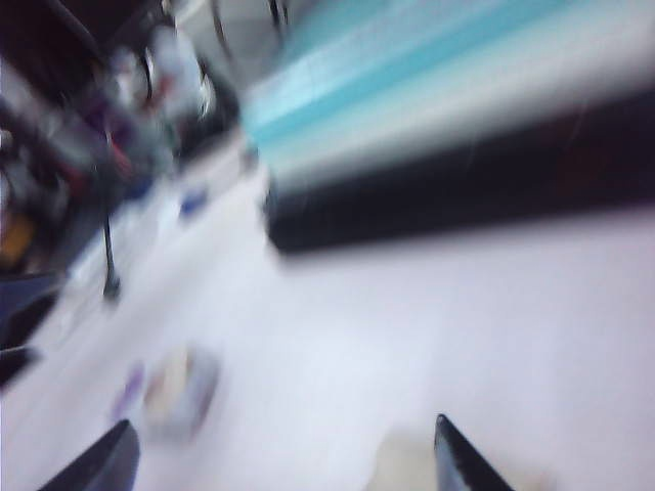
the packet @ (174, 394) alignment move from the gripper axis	0.103 metres to the left / 0.173 metres down.
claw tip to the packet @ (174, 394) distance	0.254 metres.
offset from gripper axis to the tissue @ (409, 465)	0.041 metres to the right / 0.109 metres down.
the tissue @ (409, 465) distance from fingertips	0.133 metres.
